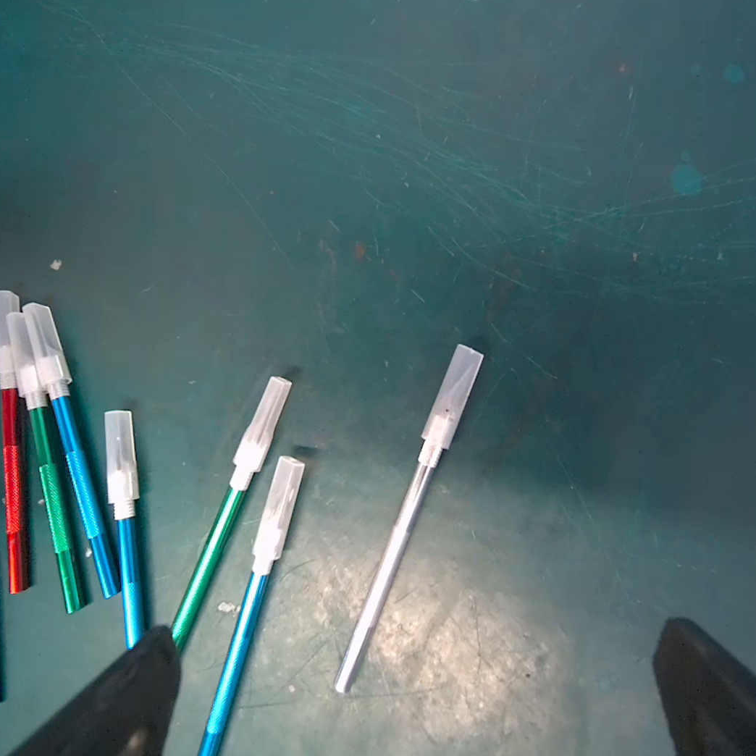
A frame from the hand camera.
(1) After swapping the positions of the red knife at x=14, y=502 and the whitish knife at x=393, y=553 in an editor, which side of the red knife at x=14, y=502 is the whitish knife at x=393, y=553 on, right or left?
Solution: Left.
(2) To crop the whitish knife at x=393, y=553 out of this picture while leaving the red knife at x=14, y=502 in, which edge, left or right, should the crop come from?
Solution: Right.
